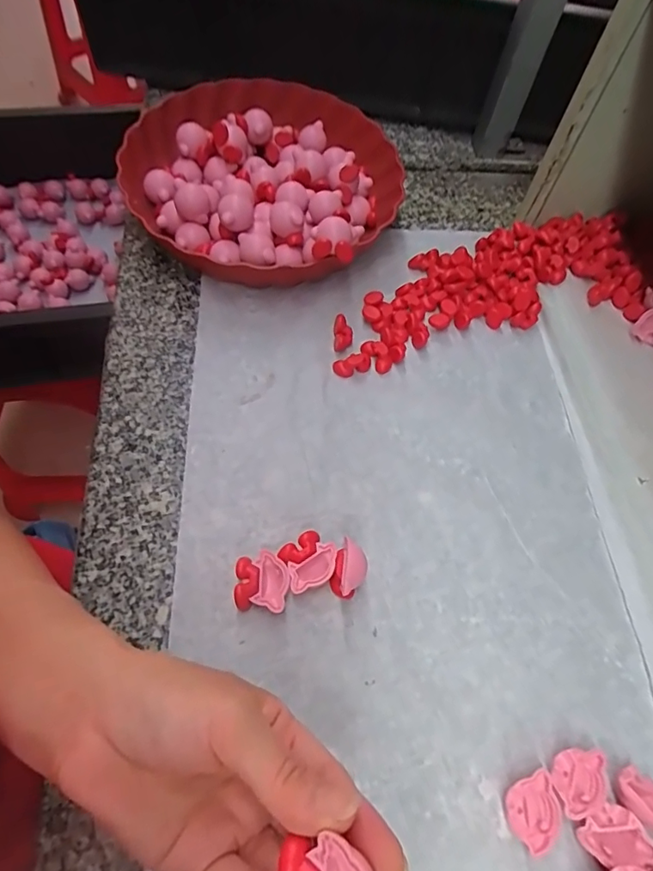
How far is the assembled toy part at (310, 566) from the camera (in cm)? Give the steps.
Opposite edges: (287, 569), (336, 549)
Real span ~ 3.5 cm
Span in pixels = sqrt((336 - 287)**2 + (569 - 549)**2) = 53 px
Focal length ~ 500 px
Depth = focal length * real span / span in pixels = 500 * 3.5 / 53 = 33.0 cm
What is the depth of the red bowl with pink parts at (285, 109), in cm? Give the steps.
Opposite edges: (117, 182), (404, 182)
Real span ~ 26.4 cm
Span in pixels = 404 - 117 = 287 px
Depth = focal length * real span / span in pixels = 500 * 26.4 / 287 = 46.0 cm
